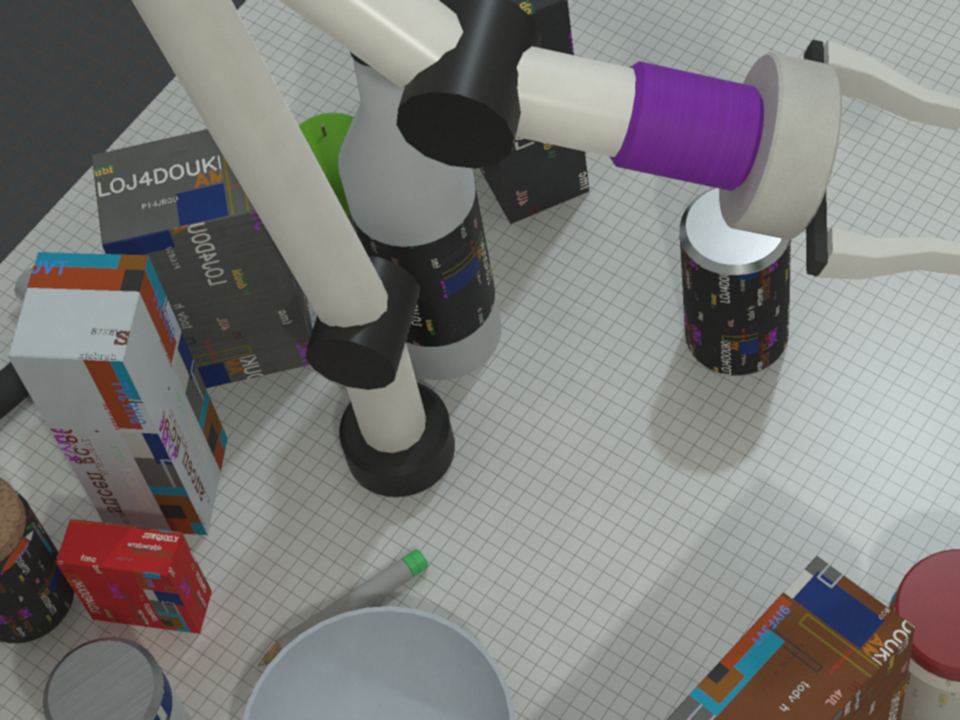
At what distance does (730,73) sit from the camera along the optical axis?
4.720 ft

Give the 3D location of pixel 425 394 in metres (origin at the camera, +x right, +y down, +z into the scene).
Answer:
(-0.034, 0.021, 1.286)

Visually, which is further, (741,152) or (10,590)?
(10,590)

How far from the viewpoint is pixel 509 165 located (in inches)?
52.72

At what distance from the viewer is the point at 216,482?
1304 millimetres

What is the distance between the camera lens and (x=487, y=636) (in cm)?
123.2

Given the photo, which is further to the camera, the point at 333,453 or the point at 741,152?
the point at 333,453

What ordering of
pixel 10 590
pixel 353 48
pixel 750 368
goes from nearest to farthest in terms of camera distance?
pixel 353 48, pixel 10 590, pixel 750 368

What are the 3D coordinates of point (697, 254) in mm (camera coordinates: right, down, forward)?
(128, -62, 1215)

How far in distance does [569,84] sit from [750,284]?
349 millimetres

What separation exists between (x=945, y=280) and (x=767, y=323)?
0.144 metres

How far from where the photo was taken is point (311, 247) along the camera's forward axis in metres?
1.090

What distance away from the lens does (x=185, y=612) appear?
4.032ft

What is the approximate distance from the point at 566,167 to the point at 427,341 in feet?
0.537

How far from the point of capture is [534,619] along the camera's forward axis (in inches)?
48.62

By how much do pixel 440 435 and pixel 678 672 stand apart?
0.205 m

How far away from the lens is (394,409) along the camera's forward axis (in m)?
1.226
